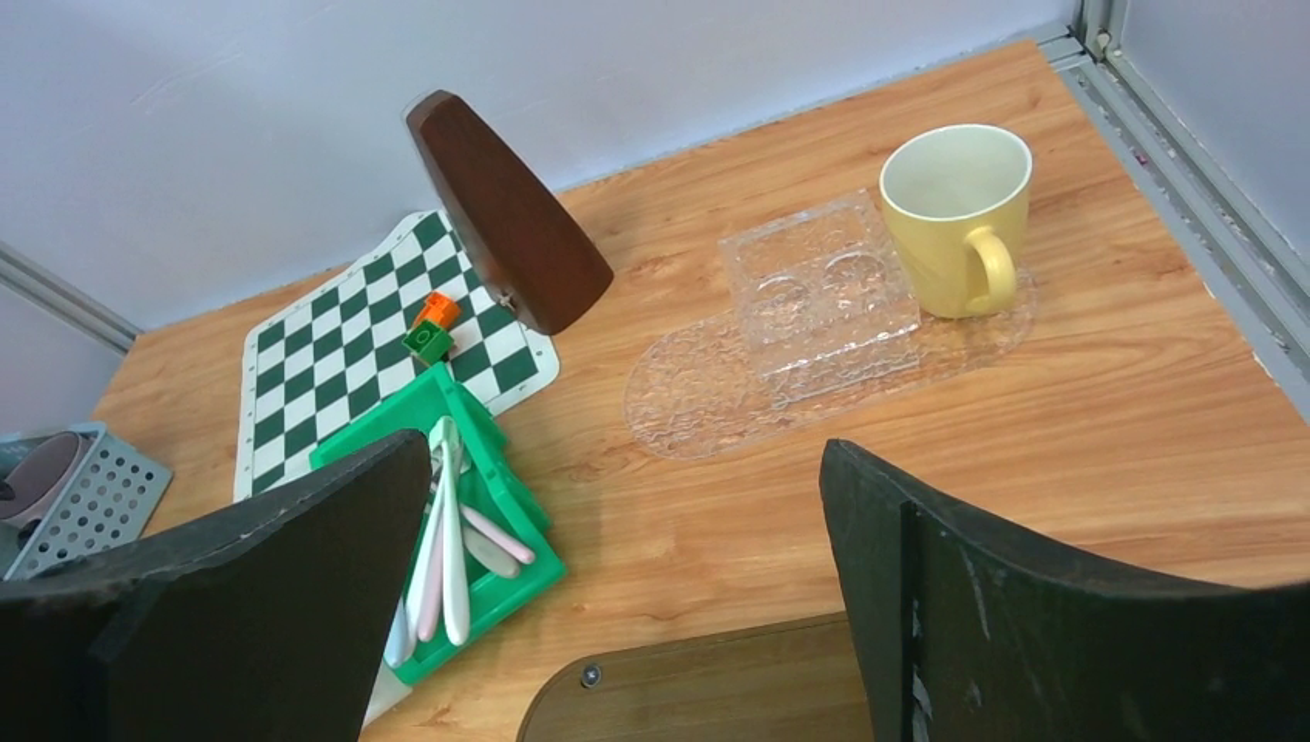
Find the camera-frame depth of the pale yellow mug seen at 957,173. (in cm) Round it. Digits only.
41
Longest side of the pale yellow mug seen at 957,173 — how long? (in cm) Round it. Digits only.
12
